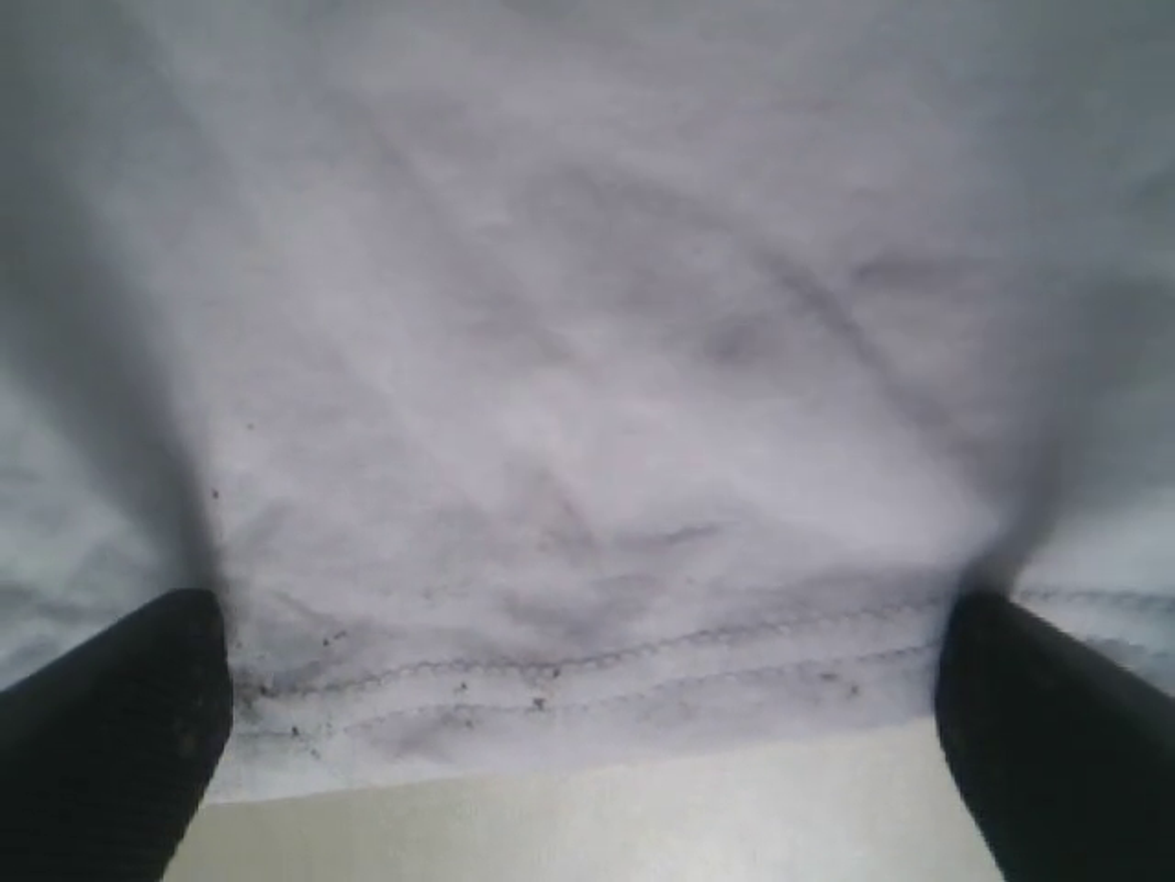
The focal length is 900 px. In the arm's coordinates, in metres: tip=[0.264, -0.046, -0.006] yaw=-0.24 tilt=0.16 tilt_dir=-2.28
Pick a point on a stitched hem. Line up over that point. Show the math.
Stitched hem: at (588, 682)
Where the gripper would land: (582, 623)
Offset right in the picture ≈ 0.000 m
Offset up in the picture ≈ -0.010 m
Picture right, in the arm's axes = (cos(yaw), sin(yaw)) = (cos(-0.24), sin(-0.24)) = (0.971, -0.238)
Picture up, in the arm's axes = (-sin(yaw), cos(yaw)) = (0.238, 0.971)
Move = offset right × picture right + offset up × picture up = 0.000 × (0.971, -0.238) + (-0.010) × (0.238, 0.971) = (-0.002, -0.010) m
Target = tip + move = (0.264, -0.046) + (-0.002, -0.010) = (0.262, -0.056) m
Length of the move = √((-0.002)² + (-0.010)²) = 0.010 m
Already lined up (within 0.02 m)? 0.010 < 0.02, so yes
